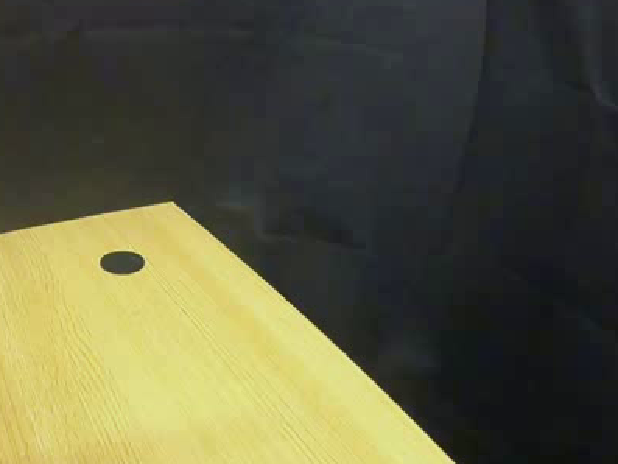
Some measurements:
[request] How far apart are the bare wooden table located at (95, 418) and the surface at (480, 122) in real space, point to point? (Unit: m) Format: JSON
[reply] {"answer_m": 0.644}
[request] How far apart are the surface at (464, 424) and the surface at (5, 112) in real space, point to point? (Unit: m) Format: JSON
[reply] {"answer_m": 0.916}
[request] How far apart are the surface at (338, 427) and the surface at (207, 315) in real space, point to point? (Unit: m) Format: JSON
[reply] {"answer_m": 0.182}
